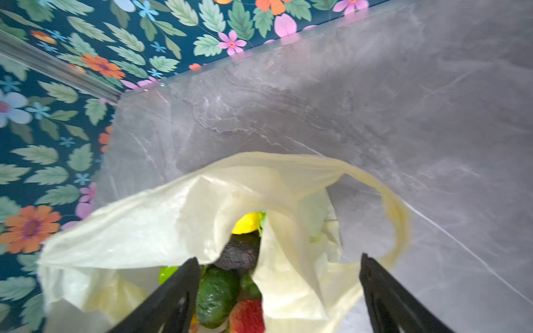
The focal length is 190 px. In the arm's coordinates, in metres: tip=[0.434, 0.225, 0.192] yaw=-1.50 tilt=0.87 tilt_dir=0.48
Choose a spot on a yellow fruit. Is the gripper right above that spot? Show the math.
Yellow fruit: at (247, 228)
Spot straight below the gripper: (331, 241)
Offset right in the picture ≈ -0.102 m
Offset up in the picture ≈ 0.015 m
Picture right, in the arm's axes = (cos(yaw), sin(yaw)) = (cos(-1.50), sin(-1.50)) = (0.071, -0.997)
Picture up, in the arm's axes = (-sin(yaw), cos(yaw)) = (0.997, 0.071)
Move = offset right * picture right + offset up * picture up = -0.102 * (0.071, -0.997) + 0.015 * (0.997, 0.071) = (0.008, 0.103) m
New position = tip + move = (0.434, 0.225) + (0.008, 0.103) = (0.442, 0.328) m
Length of the move = sqrt(0.008^2 + 0.103^2) = 0.103 m
Lined up (within 0.02 m)? 0.103 >= 0.02, so no
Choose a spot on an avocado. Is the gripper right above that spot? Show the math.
Avocado: at (239, 254)
Spot straight below the gripper: (331, 241)
Offset right in the picture ≈ -0.114 m
Offset up in the picture ≈ -0.016 m
Picture right, in the arm's axes = (cos(yaw), sin(yaw)) = (cos(-1.50), sin(-1.50)) = (0.071, -0.997)
Picture up, in the arm's axes = (-sin(yaw), cos(yaw)) = (0.997, 0.071)
Move = offset right * picture right + offset up * picture up = -0.114 * (0.071, -0.997) + (-0.016) * (0.997, 0.071) = (-0.024, 0.113) m
New position = tip + move = (0.434, 0.225) + (-0.024, 0.113) = (0.410, 0.338) m
Length of the move = sqrt((-0.024)^2 + 0.113^2) = 0.116 m
Lined up (within 0.02 m)? 0.116 >= 0.02, so no
